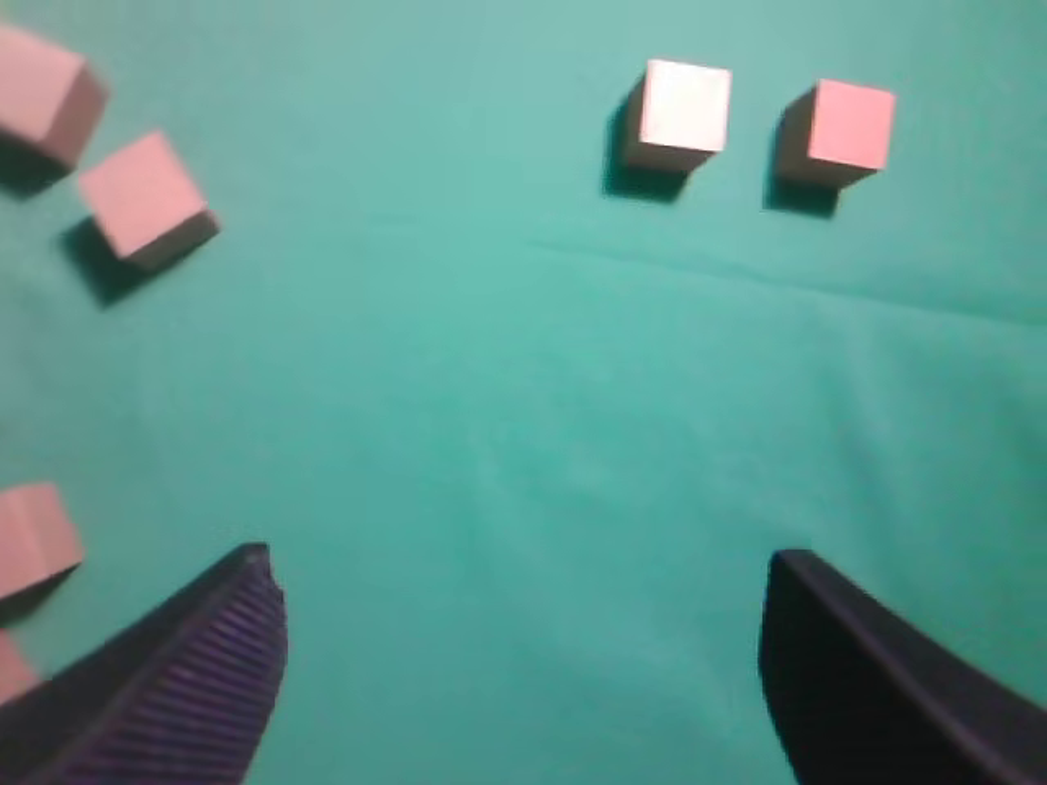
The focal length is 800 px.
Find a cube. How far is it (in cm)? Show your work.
Location: (151, 211)
Edges: (101, 232), (191, 178)
Size in the image = √((191 − 101)² + (232 − 178)²) = 105 px
True size ≈ 3.4 cm
Distance = focal length × true size / size in the image = 800 × 3.4 / 105 = 25.9 cm
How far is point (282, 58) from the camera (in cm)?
30.7
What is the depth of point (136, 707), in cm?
7.7
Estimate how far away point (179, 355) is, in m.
0.291
